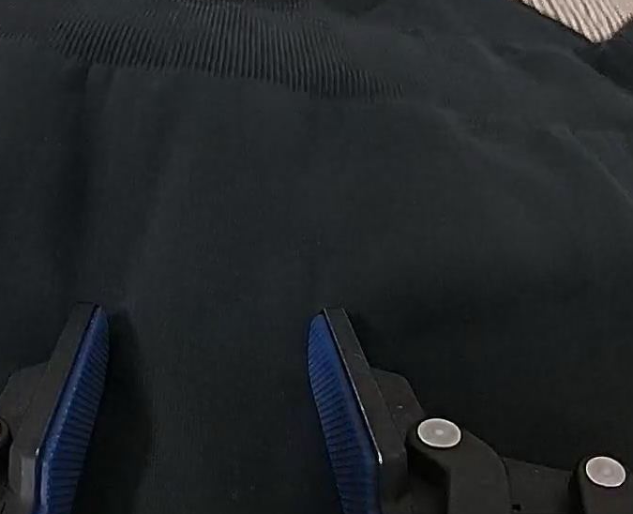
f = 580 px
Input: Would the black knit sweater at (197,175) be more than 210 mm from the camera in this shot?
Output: No
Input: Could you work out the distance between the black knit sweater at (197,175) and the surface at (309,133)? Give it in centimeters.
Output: 3.4 cm
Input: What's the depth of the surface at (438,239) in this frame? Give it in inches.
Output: 5.6 in
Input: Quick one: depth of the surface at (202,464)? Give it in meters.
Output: 0.104 m
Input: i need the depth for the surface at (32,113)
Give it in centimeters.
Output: 13.3 cm
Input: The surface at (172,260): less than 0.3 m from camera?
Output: Yes
